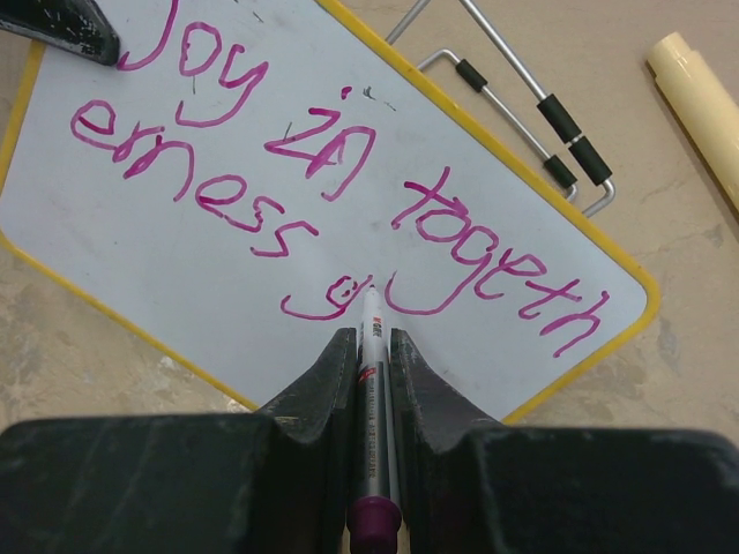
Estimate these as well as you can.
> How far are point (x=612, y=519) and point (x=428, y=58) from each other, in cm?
37.0 centimetres
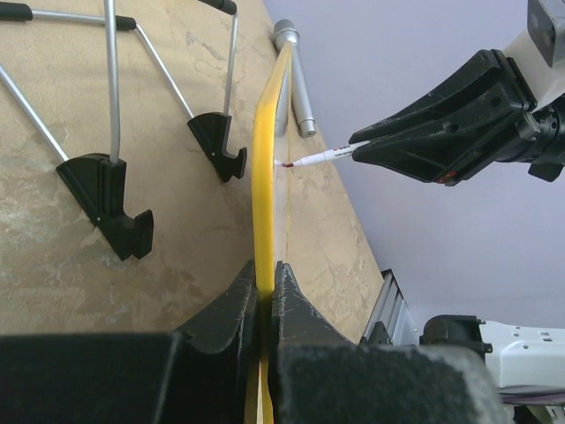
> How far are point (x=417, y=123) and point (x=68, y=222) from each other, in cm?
26.9 centimetres
